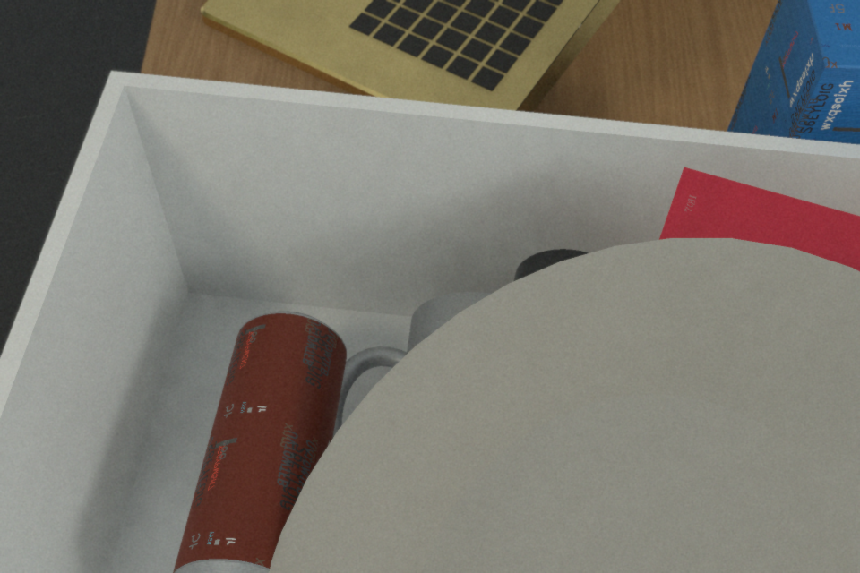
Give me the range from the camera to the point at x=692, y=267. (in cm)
38.2 cm
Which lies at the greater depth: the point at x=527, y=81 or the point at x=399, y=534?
the point at x=527, y=81
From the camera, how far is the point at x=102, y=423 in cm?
47.1 cm
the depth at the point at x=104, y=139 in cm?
43.6 cm
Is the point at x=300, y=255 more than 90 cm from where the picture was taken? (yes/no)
no
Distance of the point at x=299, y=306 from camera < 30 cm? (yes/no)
no
